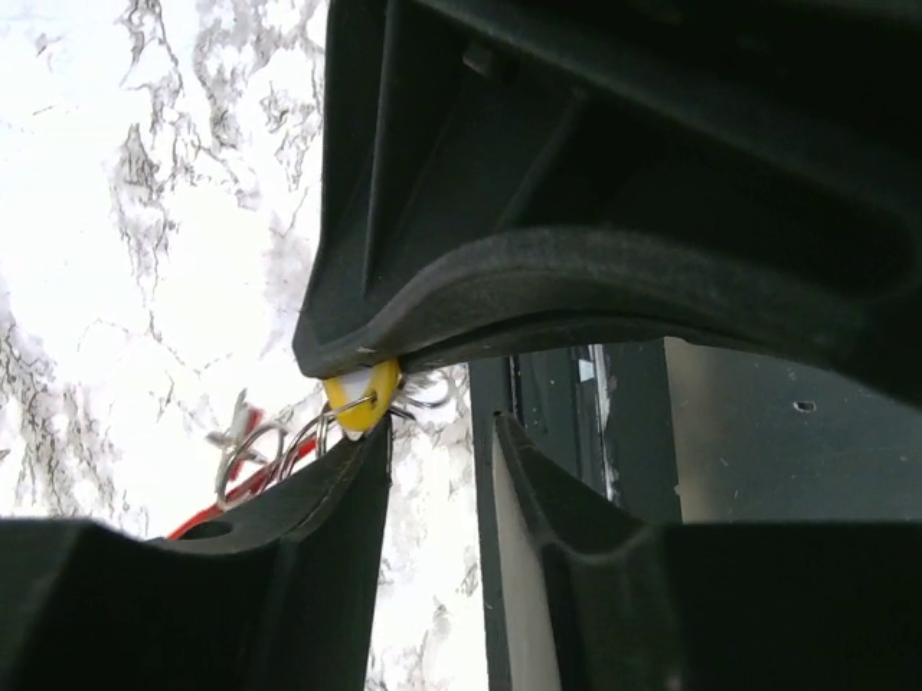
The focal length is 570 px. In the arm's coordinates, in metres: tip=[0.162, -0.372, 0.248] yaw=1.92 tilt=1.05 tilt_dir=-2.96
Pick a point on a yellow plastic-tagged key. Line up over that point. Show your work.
Yellow plastic-tagged key: at (379, 380)
Spot straight below the gripper: (358, 433)
Error right in the picture ≈ -0.021 m (measured in the arm's xy plane; from this camera angle, the point appears right of the landing spot)
Error up in the picture ≈ 0.008 m
Picture right, in the arm's axes = (cos(yaw), sin(yaw)) = (cos(1.92), sin(1.92)) = (-0.342, 0.940)
Picture up, in the arm's axes = (-sin(yaw), cos(yaw)) = (-0.940, -0.342)
Move = error right × picture right + error up × picture up = -0.021 × (-0.342, 0.940) + 0.008 × (-0.940, -0.342) = (0.000, -0.022) m
Target = tip + move = (0.162, -0.372) + (0.000, -0.022) = (0.162, -0.394) m
Length of the move = √(0.000² + (-0.022)²) = 0.022 m
Lined up to begin with (within 0.02 m)? 0.022 ≥ 0.02, so no
